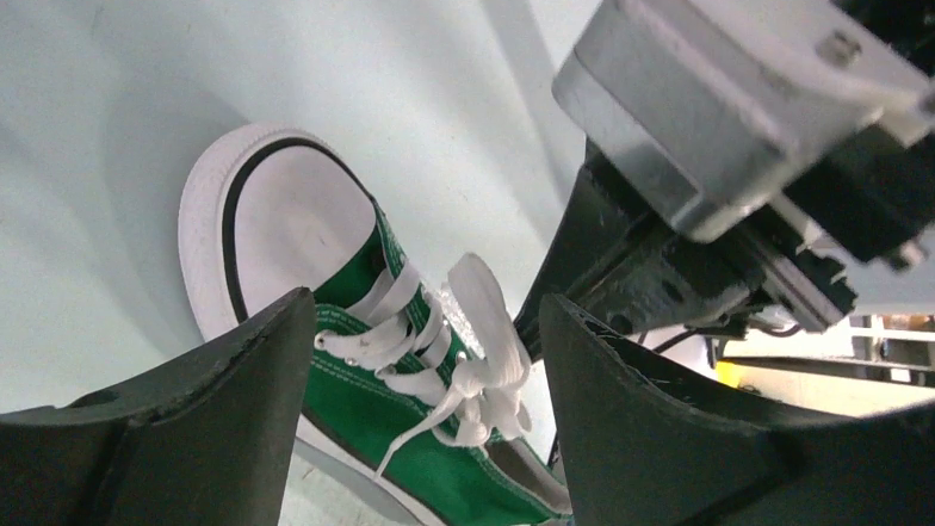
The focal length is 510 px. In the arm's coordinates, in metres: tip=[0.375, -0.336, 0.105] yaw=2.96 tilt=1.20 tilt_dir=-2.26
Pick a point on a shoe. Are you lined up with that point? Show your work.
Shoe: at (413, 419)
Spot straight below the gripper: (240, 295)
Gap right in the image ≈ 0.062 m
Gap up in the image ≈ -0.057 m
Image right, in the arm's axes = (cos(yaw), sin(yaw)) = (cos(2.96), sin(2.96)) = (-0.984, 0.181)
Image up, in the arm's axes = (-sin(yaw), cos(yaw)) = (-0.181, -0.984)
Move = gap right × image right + gap up × image up = 0.062 × (-0.984, 0.181) + (-0.057) × (-0.181, -0.984) = (-0.051, 0.067) m
Target = tip + move = (0.375, -0.336) + (-0.051, 0.067) = (0.324, -0.269) m
Length of the move = √((-0.051)² + 0.067²) = 0.084 m
Lined up (within 0.02 m)? 0.084 ≥ 0.02, so no
